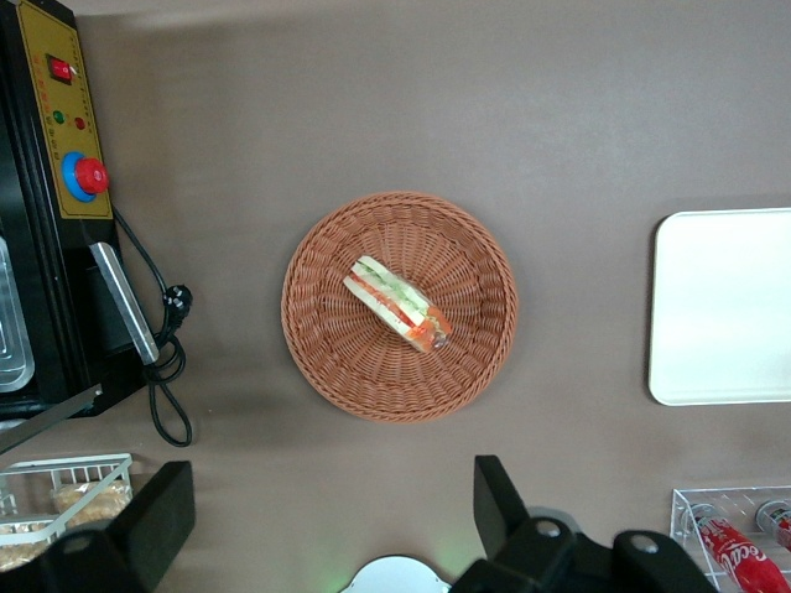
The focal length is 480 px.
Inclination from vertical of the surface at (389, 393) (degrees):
48
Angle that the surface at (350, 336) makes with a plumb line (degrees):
86
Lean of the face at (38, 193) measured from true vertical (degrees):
38
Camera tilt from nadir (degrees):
9
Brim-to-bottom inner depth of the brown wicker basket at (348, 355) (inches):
1.6
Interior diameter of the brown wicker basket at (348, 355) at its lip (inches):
10.8
